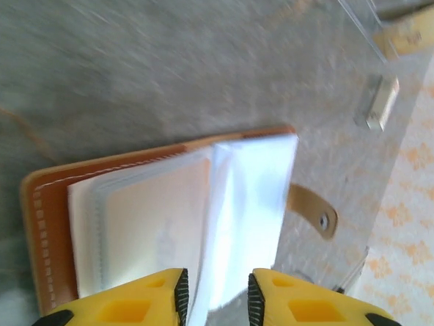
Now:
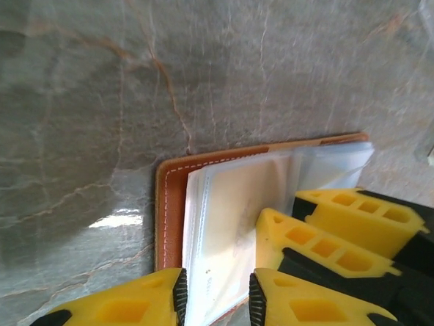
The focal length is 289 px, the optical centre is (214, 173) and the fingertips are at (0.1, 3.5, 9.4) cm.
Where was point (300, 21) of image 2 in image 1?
[189, 21]
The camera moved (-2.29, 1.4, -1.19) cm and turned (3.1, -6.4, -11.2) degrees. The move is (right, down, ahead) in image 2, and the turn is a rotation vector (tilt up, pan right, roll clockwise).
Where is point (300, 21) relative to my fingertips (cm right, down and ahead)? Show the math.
In image 1: (189, 21)
Lens distortion: small
Corrected for the turn = (189, 21) rotated by (-3.1, 6.4, 11.2) degrees = (249, 41)
Shift in x = 249 - 300 = -51 px
Pixels from centre = 249 - 214 = 35 px
Depth = (focal length * move right - pixels from centre * move ahead) / shift = (289 * (-2.29) - 35 * (-1.19)) / (-51) = (-661.81 - (-41.65)) / (-51) = -620.16 / (-51) = 12.2 cm
Right of the camera = (x - centre x) * depth / focal length = (300 - 214) * 12.2 / 289 = 3.6 cm
Down from the camera = (y - centre y) * depth / focal length = (21 - 173) * 12.2 / 289 = -6.4 cm
From the fingertips = (right, down, depth) - fingertips = (3.6, -6.4, 12.2) - (0.1, 3.5, 9.4) = (3.5, -9.9, 2.8) cm
Between the fingers? no
